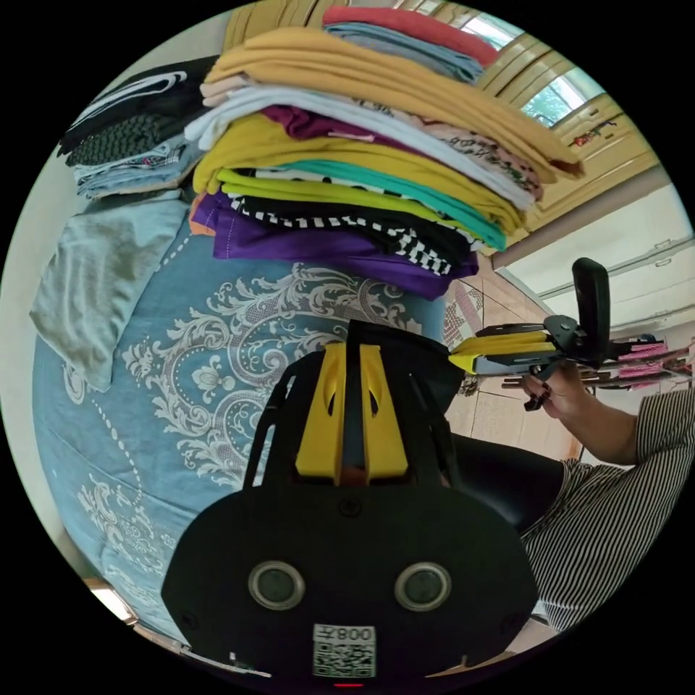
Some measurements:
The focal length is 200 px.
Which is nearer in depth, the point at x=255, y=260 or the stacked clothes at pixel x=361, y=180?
stacked clothes at pixel x=361, y=180
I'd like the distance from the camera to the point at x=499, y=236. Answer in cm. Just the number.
19.7
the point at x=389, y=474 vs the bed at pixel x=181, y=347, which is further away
bed at pixel x=181, y=347
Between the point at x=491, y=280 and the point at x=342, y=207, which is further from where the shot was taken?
point at x=491, y=280
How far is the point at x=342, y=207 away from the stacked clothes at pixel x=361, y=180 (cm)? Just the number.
5.3
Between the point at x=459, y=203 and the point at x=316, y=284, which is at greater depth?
point at x=316, y=284
